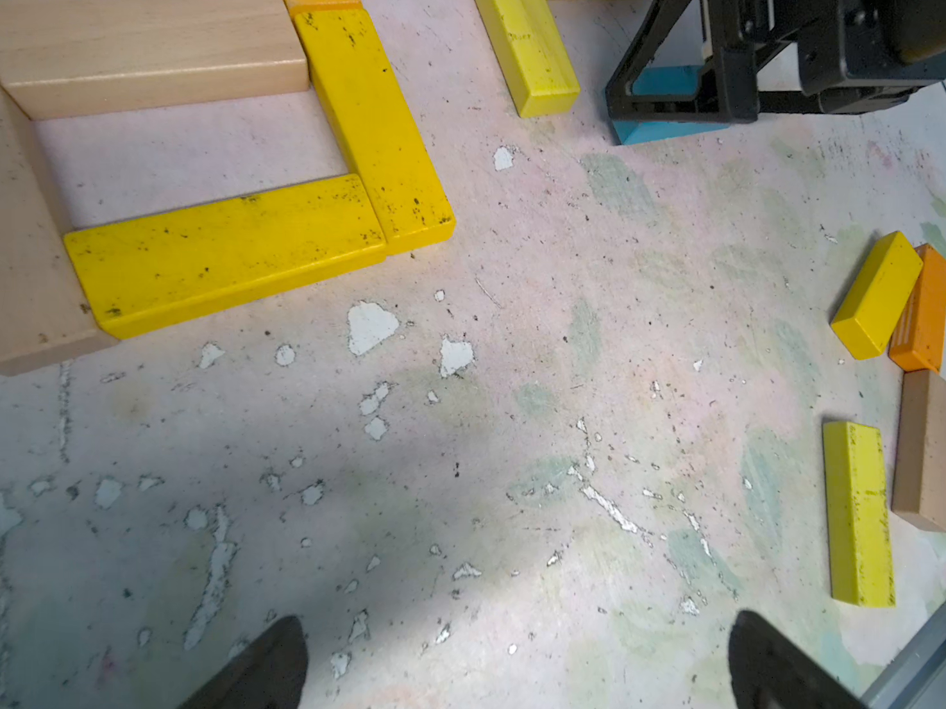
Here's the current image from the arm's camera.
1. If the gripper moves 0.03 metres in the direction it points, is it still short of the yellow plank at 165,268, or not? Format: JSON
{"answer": true}
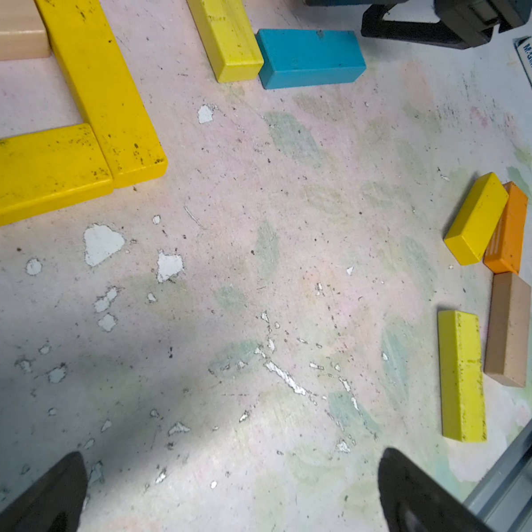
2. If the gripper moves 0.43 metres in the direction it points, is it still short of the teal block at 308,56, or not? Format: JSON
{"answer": false}
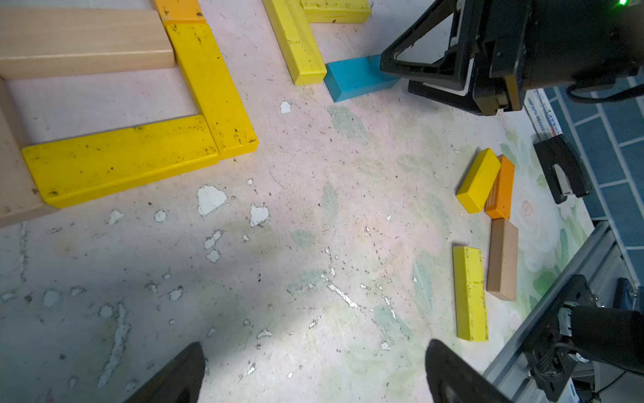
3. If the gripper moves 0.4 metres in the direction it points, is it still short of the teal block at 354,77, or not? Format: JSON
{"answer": false}
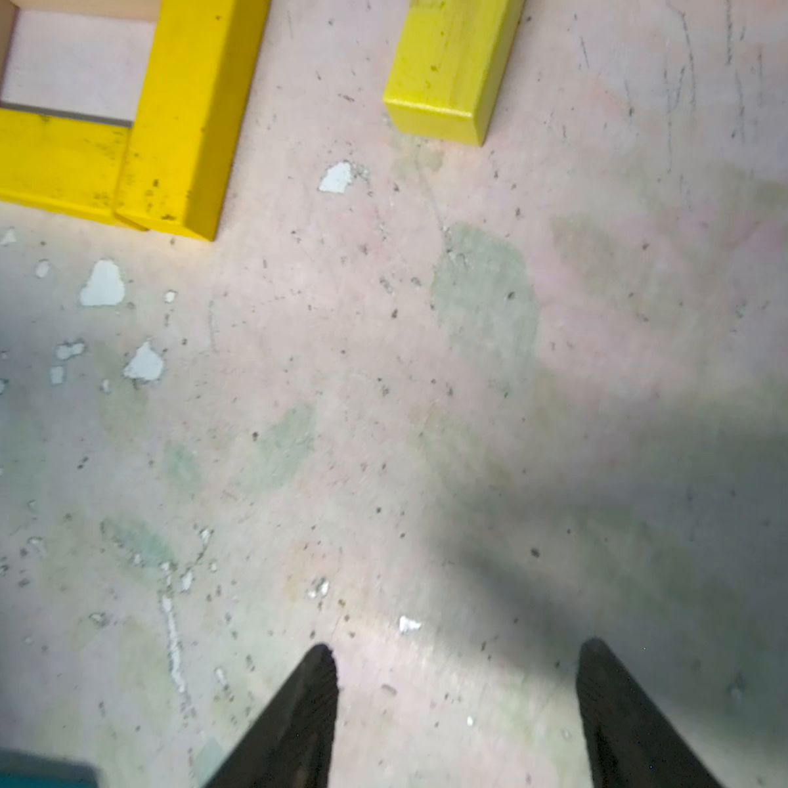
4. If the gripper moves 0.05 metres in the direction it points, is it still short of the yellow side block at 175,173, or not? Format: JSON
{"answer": true}
